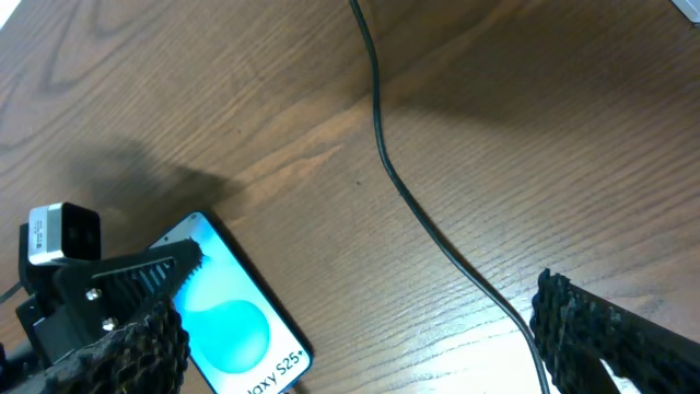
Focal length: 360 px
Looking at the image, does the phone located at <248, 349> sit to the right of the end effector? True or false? false
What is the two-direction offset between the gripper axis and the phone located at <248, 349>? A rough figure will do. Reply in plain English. To center the phone located at <248, 349> on the tool axis, the gripper moves 8 centimetres left and 16 centimetres down.
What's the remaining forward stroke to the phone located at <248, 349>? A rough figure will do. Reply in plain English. The forward distance from the fingertips along the tool axis to the phone located at <248, 349> is 13 centimetres.
